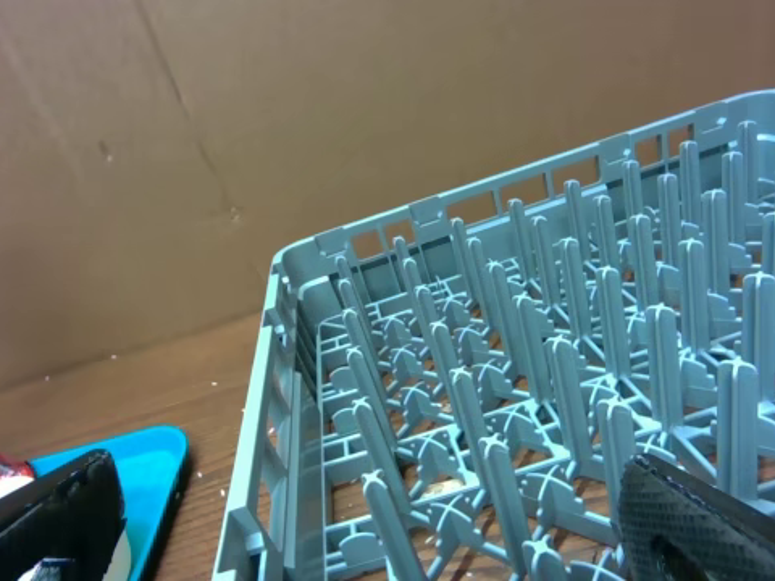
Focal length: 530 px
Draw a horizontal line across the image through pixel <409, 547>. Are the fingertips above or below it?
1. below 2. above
2
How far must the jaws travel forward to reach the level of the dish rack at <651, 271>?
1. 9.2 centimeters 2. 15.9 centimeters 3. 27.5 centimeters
3
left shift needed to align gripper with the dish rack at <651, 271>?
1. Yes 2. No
2
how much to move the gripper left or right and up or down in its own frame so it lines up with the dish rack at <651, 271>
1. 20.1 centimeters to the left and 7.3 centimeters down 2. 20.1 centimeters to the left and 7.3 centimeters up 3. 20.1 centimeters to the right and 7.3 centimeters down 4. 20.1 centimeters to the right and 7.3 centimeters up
3
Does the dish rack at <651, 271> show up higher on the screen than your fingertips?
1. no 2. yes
2
